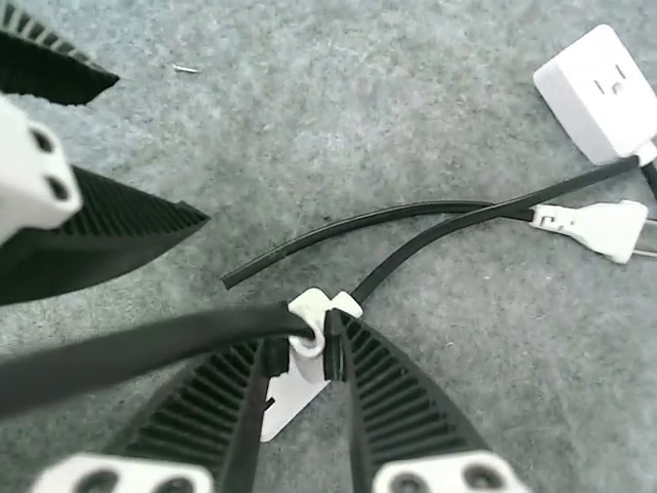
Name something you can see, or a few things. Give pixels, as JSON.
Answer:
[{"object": "small white two-prong plug", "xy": [308, 332]}]

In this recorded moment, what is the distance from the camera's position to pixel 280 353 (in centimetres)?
11.7

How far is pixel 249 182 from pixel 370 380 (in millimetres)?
108

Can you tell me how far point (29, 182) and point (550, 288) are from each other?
6.99 inches

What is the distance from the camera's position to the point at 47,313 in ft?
0.553

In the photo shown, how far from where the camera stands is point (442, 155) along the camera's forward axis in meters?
0.194

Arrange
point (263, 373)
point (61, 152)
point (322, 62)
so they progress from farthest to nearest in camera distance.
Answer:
point (322, 62), point (263, 373), point (61, 152)

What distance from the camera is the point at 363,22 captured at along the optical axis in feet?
0.669

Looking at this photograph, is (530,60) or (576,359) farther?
(530,60)

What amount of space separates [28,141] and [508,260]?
0.165 m

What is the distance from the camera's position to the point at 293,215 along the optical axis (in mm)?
183

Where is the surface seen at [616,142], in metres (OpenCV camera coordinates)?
(0.109, -0.041, 0.183)

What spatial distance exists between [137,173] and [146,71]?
0.044m

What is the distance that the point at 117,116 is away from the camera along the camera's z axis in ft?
0.609

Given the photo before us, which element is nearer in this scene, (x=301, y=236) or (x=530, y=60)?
(x=301, y=236)

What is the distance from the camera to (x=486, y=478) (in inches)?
2.96

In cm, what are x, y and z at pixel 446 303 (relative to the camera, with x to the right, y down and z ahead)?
(4.2, 2.2, 18.2)

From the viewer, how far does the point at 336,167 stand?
18.9 centimetres
